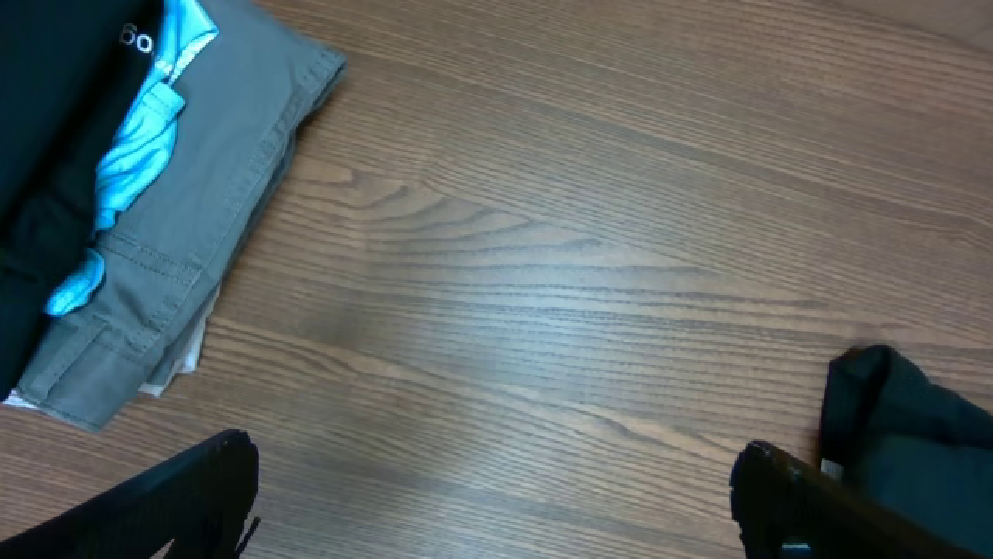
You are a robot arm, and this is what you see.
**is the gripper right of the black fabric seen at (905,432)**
no

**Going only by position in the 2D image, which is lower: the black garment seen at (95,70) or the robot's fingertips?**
The robot's fingertips are lower in the 2D image.

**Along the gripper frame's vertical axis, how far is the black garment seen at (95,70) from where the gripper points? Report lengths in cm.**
The gripper should go 5.7 centimetres up.

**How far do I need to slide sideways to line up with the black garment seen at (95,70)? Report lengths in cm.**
Close to 19.8 centimetres left.

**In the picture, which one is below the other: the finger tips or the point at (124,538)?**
In the picture, the point at (124,538) is below the finger tips.

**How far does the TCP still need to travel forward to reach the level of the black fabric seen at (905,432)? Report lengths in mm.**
Something like 200 millimetres.

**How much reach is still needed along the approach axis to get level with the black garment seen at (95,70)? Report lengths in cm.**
Approx. 19.5 centimetres.

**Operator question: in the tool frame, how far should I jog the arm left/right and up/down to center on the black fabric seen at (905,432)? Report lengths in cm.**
Move the gripper 28.9 centimetres right and 17.9 centimetres down.

